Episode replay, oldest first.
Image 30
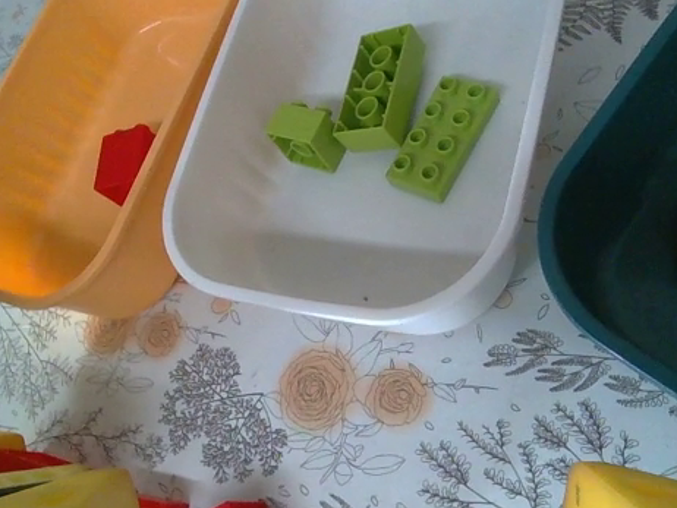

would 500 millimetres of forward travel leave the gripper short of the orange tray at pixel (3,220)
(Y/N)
N

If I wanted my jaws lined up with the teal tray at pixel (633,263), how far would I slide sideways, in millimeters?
Right: 120 millimetres

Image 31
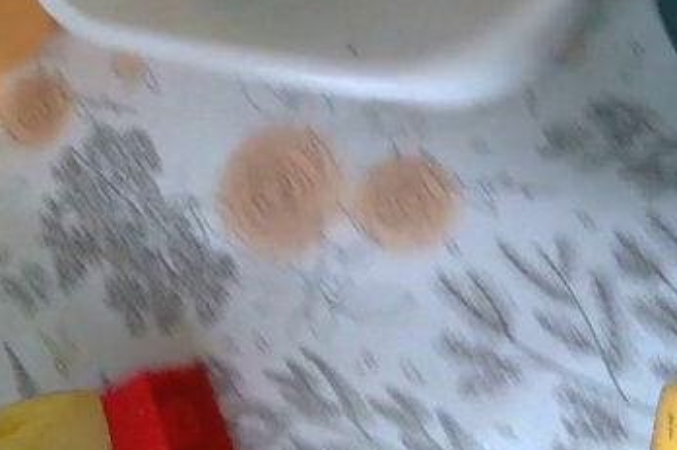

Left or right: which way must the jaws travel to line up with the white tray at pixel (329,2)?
Left

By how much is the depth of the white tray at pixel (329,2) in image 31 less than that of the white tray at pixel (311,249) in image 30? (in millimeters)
60 millimetres

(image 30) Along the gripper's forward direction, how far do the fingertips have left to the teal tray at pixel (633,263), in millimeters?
146 millimetres

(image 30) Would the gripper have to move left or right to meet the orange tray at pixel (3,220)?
Left

